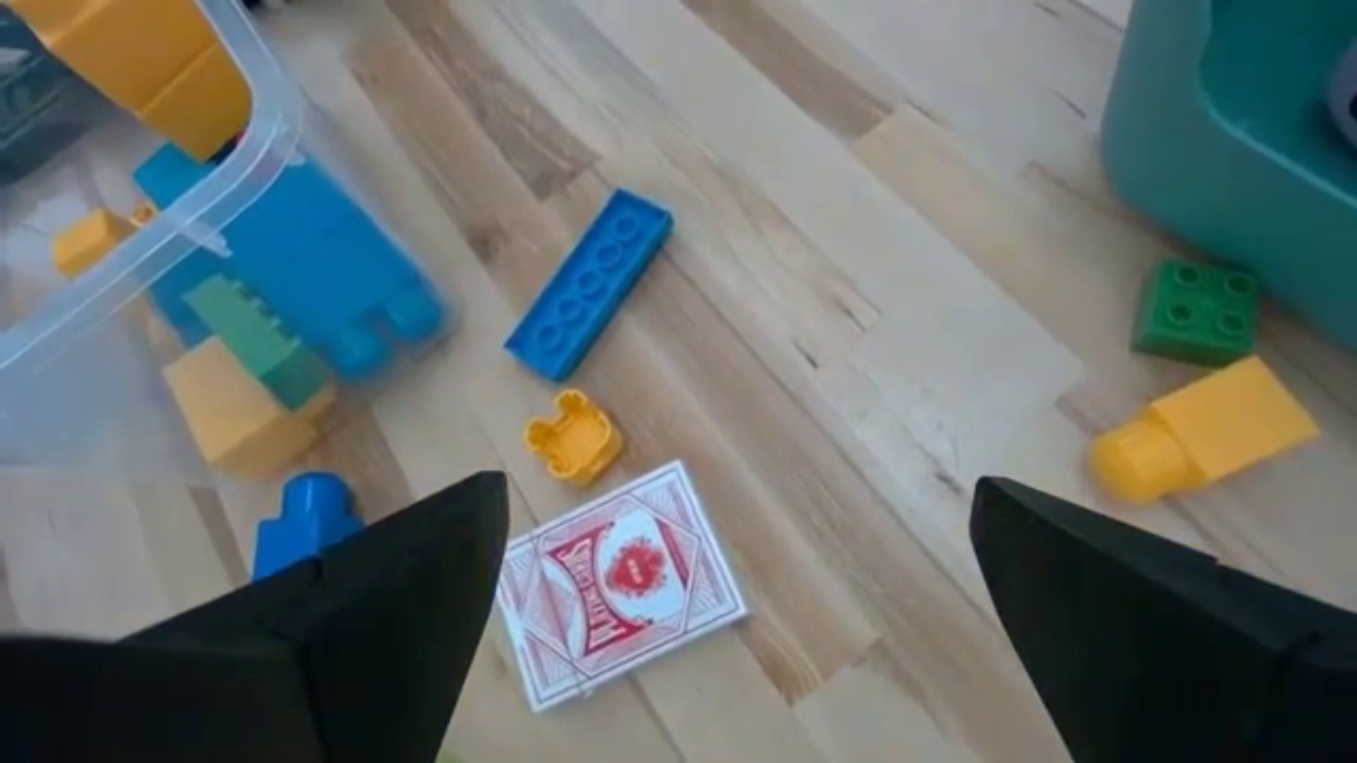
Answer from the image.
Seen from the reverse side of a transparent slide of this photo, which side of the pink-white card near 620,590 is the yellow block near 1232,420 on: right or left?
A) right
B) left
-> B) left
If the pink-white card near 620,590 were pushed sideways until it fit snugly against the yellow block near 1232,420, which way would it travel in the photo, right or left?
A) right
B) left
-> A) right
If this photo were rotated 180 degrees, which would then sit nearer the top edge, the pink-white card near 620,590 or the yellow block near 1232,420?
A) the yellow block
B) the pink-white card
-> B) the pink-white card
